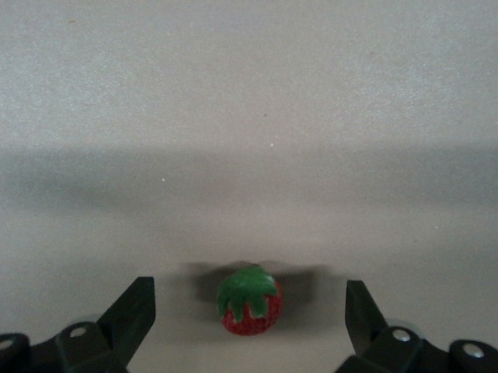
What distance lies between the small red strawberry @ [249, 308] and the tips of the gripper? 2.4 centimetres
